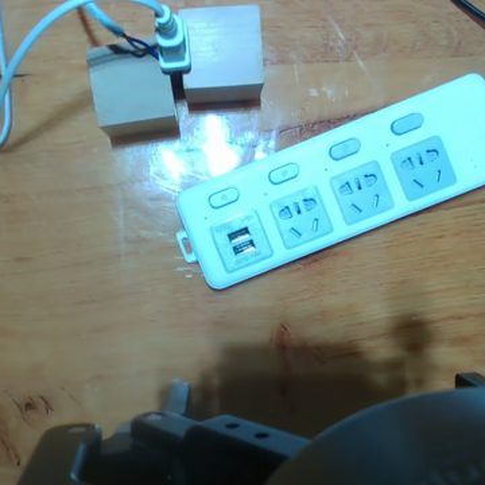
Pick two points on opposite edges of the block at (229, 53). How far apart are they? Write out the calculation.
Physical size: about 4.3 cm
Endpoints: (191, 56), (261, 52)
Size in the image = sqrt((261 - 191)^2 + (56 - 52)^2) = 70 px
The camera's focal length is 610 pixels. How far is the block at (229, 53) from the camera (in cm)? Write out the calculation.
Distance = focal length * physical size / size in the image = 610 * 4.3 / 70 = 37.5 cm
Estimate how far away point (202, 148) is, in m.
0.426
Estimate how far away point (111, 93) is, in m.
0.375
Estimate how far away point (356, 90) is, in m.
0.424
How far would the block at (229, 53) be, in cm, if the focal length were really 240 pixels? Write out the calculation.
Distance = focal length * physical size / size in the image = 240 * 4.3 / 70 = 14.7 cm
